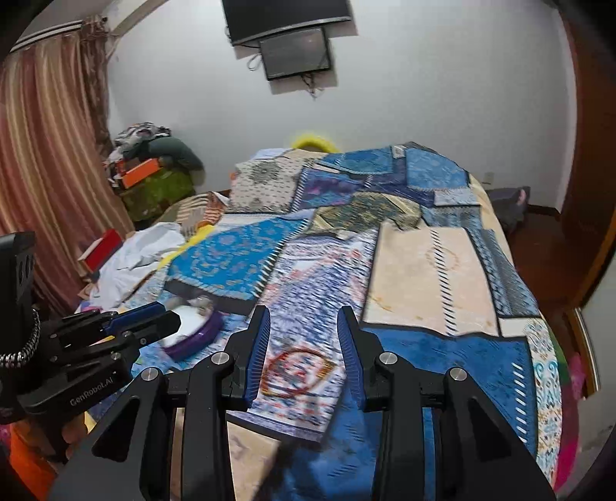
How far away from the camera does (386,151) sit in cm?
77.6

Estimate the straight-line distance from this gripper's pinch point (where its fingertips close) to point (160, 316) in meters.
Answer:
0.112

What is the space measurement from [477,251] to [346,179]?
1.598ft

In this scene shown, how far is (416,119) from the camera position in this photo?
1.164 m

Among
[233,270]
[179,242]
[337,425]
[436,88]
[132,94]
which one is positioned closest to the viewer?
[337,425]

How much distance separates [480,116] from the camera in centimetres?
98.7

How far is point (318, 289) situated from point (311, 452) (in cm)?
18.1

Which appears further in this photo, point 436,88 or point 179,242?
point 436,88

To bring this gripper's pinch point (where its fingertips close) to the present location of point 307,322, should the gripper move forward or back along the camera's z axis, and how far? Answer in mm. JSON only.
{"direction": "forward", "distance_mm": 117}

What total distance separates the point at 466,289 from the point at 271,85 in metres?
1.535

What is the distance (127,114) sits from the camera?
1454 mm

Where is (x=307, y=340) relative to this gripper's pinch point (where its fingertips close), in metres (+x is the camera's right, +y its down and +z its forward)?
(0.006, 0.050, 0.101)

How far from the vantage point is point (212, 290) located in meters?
0.381

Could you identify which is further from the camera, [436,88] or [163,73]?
[163,73]

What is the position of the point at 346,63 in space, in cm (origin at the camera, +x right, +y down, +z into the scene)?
(27.3, -112.1, 104.2)

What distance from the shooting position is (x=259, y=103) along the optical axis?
131.6cm

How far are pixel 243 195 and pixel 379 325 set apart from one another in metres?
0.606

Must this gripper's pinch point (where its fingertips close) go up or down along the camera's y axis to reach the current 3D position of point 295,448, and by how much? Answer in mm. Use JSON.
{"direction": "down", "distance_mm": 100}

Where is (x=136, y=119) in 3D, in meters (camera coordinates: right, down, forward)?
(-1.457, -1.206, 1.486)

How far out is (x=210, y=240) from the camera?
0.470 meters

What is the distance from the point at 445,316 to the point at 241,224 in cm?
57.5

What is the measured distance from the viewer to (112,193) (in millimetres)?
1397

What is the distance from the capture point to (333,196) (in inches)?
27.30

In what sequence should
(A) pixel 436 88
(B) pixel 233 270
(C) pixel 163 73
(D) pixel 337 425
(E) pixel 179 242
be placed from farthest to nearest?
(C) pixel 163 73, (A) pixel 436 88, (E) pixel 179 242, (B) pixel 233 270, (D) pixel 337 425

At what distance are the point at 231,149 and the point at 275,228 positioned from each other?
53.41 inches

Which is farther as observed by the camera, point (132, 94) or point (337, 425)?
point (132, 94)

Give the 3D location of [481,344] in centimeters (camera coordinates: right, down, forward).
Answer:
(18.9, 9.3, 18.0)
